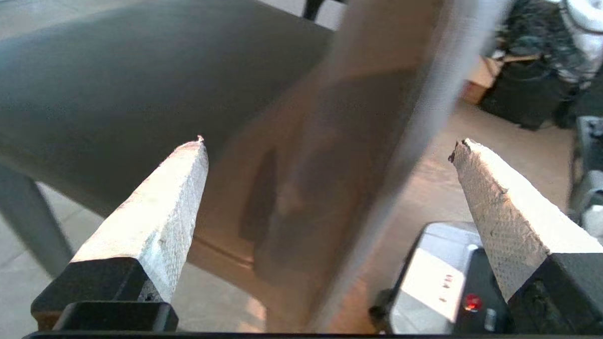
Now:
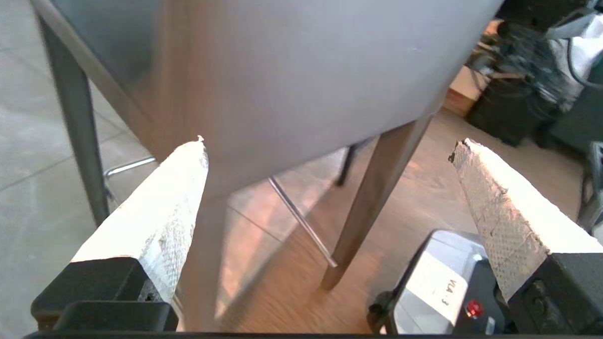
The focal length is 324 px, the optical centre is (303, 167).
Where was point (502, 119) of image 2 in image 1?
[518, 104]
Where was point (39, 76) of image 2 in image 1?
hidden
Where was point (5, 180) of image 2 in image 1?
[18, 242]
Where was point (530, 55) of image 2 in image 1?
[543, 34]
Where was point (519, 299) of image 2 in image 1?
on the gripper
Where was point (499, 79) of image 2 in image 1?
[512, 63]
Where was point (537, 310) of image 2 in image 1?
on the gripper
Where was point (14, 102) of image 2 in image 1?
hidden
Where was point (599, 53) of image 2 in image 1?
out of view
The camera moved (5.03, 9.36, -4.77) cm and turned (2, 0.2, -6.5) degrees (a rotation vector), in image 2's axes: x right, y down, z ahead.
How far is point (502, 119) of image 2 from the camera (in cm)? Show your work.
In image 1: (518, 104)
Lens distortion: small
Corrected for the turn = (518, 104) rotated by (-2, -0.2, 6.5) degrees = (520, 140)
Shift in y = 140 − 119 = 21 px
Pixels from centre = 140 − 167 = -27 px
Depth = (focal length × move down − pixels from centre × move ahead) / shift = (324 × 9.36 − (-27) × (-4.77)) / 21 = (3032.64 − 128.79) / 21 = 2903.85 / 21 = 138.3 cm
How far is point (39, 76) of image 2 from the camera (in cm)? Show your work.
In image 1: hidden, so can't triangulate
Depth ≈ 109.2 cm
